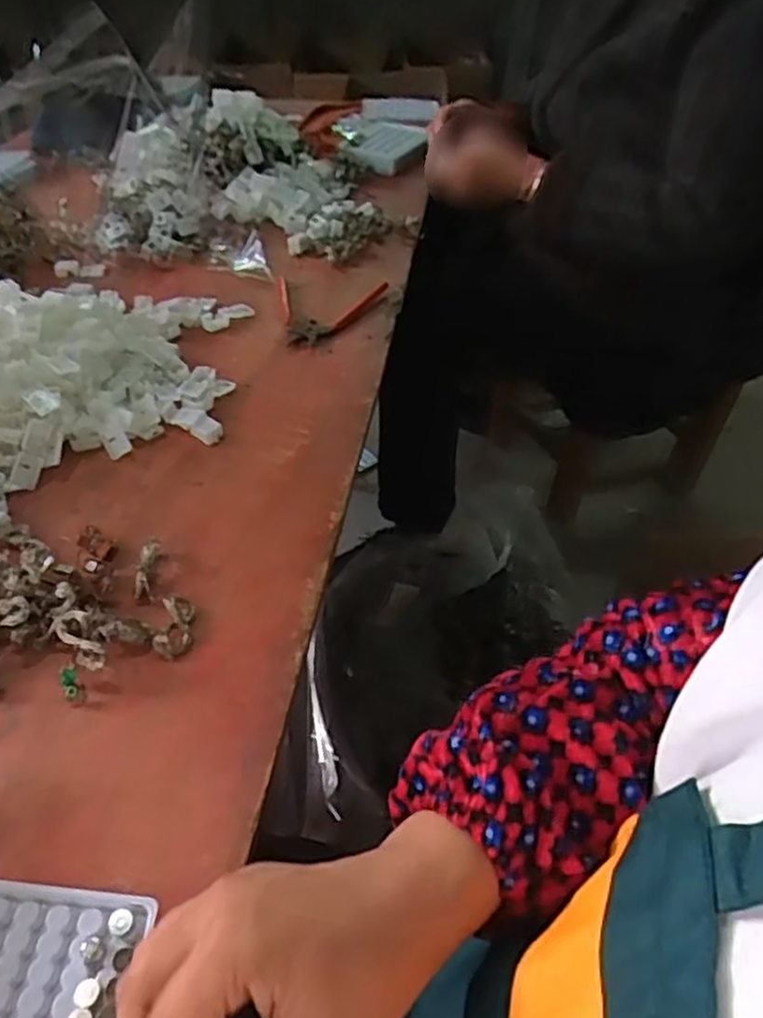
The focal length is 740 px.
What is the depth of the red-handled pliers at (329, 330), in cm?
75.0
